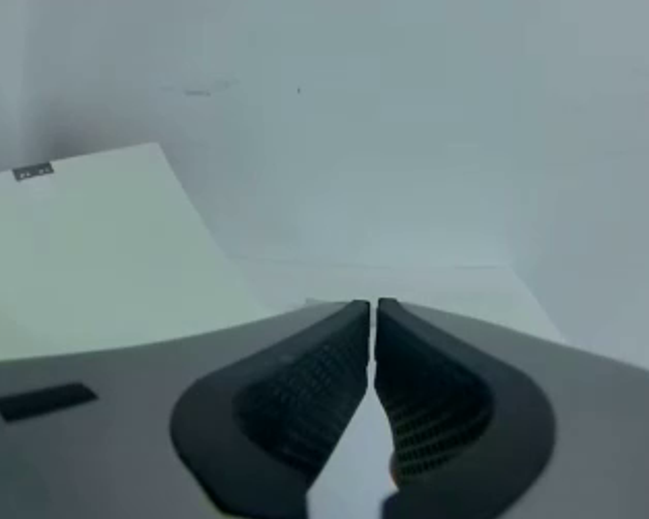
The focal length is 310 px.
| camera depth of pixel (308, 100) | 425 millimeters |
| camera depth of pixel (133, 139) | 522 millimeters |
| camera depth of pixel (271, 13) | 376 millimeters |
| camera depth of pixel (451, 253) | 490 millimeters |
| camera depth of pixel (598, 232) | 424 millimeters |
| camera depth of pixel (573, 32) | 287 millimeters |
